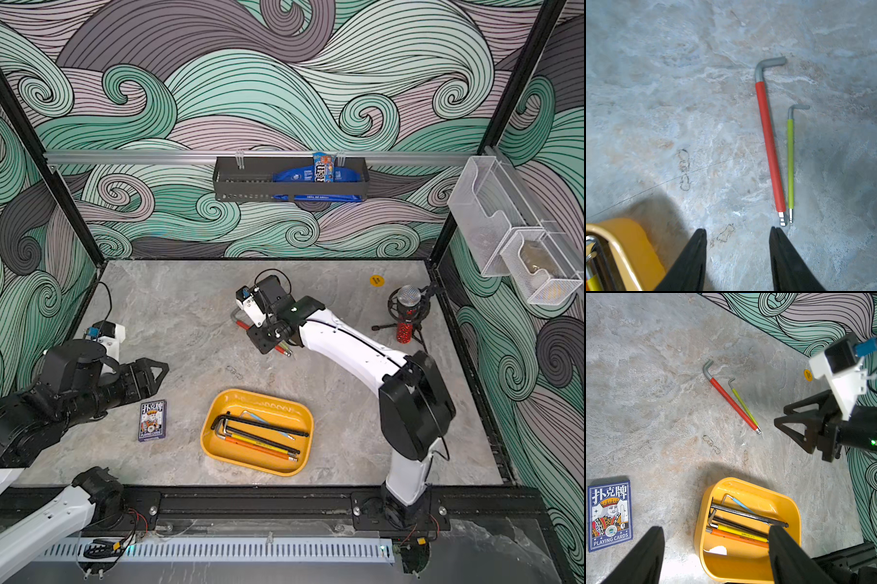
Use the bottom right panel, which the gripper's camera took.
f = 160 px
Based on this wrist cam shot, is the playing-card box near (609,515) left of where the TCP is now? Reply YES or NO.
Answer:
YES
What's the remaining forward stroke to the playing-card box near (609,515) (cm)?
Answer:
Roughly 11.9 cm ahead of the tips.
